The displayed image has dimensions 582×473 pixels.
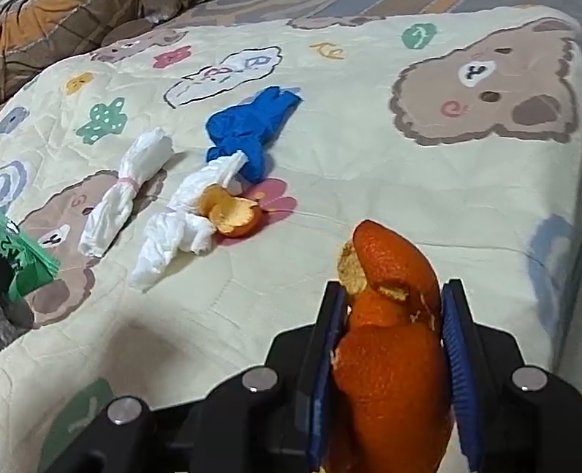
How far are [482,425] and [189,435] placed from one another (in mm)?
54

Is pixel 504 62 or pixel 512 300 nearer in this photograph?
pixel 512 300

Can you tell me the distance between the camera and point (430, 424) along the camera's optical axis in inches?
3.73

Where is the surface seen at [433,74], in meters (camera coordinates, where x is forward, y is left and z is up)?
(0.411, -0.139, 0.161)

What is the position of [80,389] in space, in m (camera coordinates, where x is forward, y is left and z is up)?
(0.276, 0.151, -0.107)

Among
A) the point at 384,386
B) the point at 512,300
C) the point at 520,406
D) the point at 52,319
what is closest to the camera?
the point at 520,406

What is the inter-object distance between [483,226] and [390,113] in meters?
0.174

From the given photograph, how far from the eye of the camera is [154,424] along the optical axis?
80 mm

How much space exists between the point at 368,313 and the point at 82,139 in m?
0.604

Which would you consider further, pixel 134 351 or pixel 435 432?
pixel 134 351

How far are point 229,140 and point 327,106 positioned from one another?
0.354 feet

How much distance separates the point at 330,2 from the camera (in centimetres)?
99.2

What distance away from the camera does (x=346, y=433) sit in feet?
0.314

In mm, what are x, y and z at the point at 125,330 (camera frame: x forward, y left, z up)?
(307, 122, -69)

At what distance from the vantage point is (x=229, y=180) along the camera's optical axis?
0.374m

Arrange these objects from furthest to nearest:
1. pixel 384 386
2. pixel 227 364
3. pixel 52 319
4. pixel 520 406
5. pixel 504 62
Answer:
pixel 504 62 → pixel 52 319 → pixel 227 364 → pixel 384 386 → pixel 520 406

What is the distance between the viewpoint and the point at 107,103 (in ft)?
2.086

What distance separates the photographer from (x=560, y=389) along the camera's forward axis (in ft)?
0.232

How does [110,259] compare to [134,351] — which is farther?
[110,259]

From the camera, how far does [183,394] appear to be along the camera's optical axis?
0.859ft

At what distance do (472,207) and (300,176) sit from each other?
0.159 metres

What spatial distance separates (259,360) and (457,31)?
19.46 inches

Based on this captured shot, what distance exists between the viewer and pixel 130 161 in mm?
434
